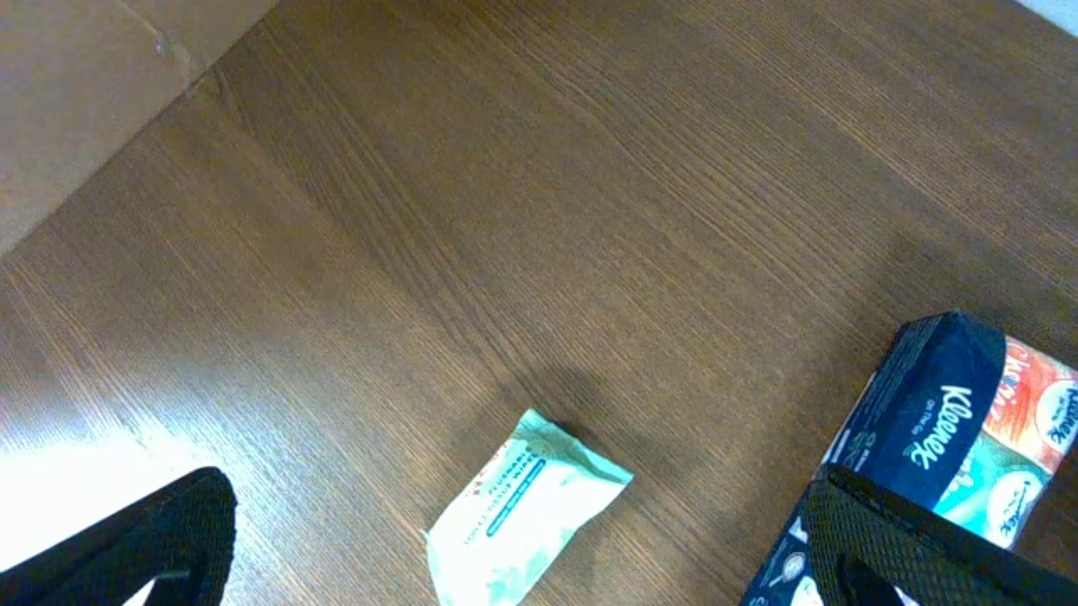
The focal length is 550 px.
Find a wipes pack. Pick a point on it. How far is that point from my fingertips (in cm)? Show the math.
Where the fingertips would meet: at (534, 498), depth ≈ 9.5 cm
Wipes pack: at (541, 489), depth ≈ 28.8 cm
Forward = object depth - fingertip depth = 28.8 - 9.5 = 19.3 cm
Right of the fingertips ≈ 0.2 cm
Down from the fingertips ≈ 6.3 cm
Straight-line distance = √(forward² + right² + down²) = √(19.3² + 0.2² + 6.3²) = 20.3 cm
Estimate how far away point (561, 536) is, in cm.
29.5
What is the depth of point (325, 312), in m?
0.37
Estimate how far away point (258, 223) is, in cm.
38.9
